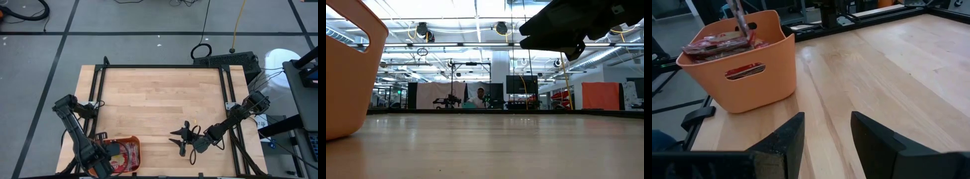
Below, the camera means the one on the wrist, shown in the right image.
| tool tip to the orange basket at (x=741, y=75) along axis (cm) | 15 |
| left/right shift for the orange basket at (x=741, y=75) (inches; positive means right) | -5 |
